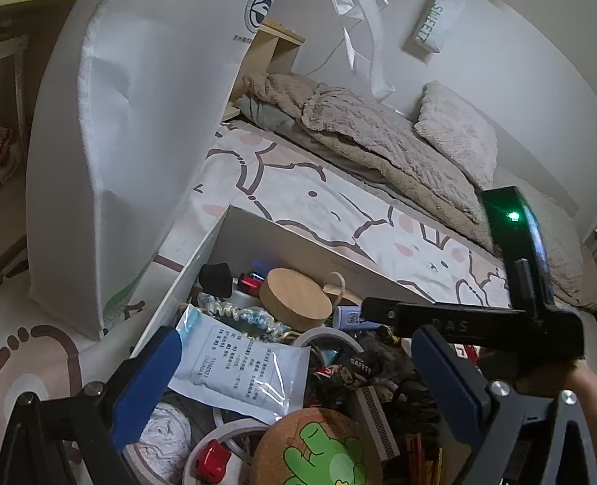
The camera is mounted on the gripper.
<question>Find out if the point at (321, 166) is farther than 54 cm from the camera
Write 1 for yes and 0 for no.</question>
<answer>1</answer>
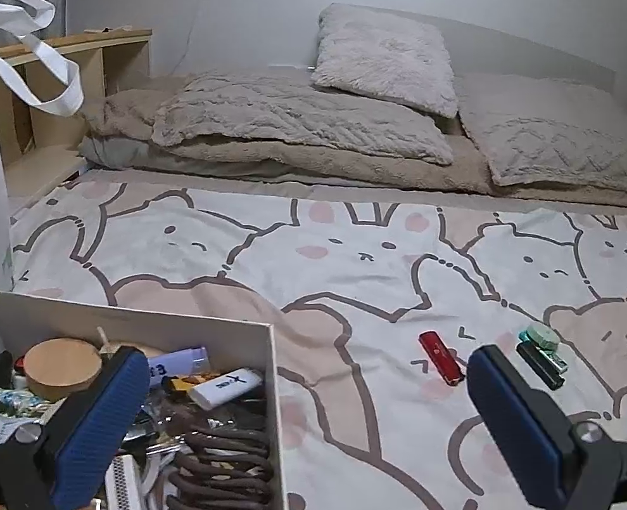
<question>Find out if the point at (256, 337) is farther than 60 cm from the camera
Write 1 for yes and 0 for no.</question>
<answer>0</answer>
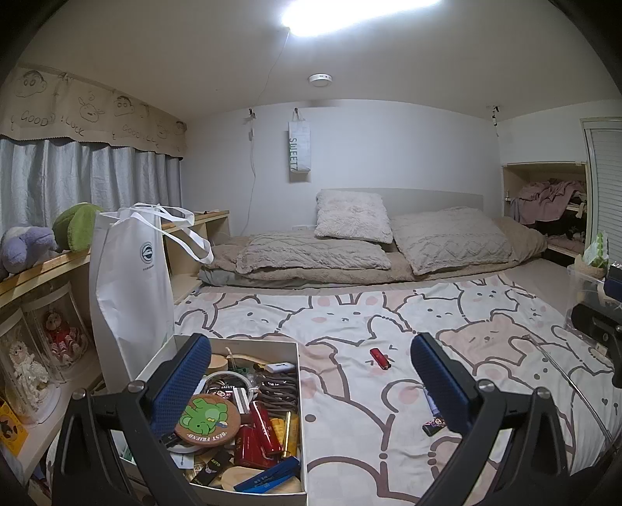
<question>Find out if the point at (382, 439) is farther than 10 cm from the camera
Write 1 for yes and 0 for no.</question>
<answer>1</answer>
